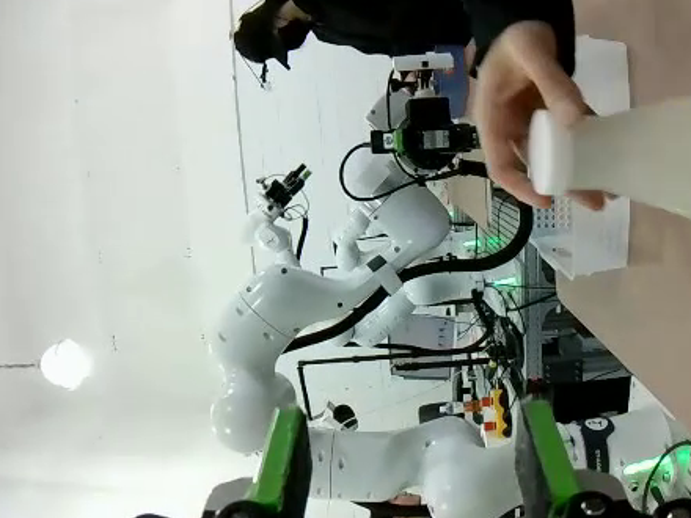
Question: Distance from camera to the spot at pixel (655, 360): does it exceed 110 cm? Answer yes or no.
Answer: No

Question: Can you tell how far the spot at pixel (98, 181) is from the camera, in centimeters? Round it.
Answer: 450 cm

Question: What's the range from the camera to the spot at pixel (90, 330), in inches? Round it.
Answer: 187 in

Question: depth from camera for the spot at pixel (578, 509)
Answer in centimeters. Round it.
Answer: 9 cm

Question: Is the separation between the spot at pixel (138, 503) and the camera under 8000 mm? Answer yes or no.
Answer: Yes

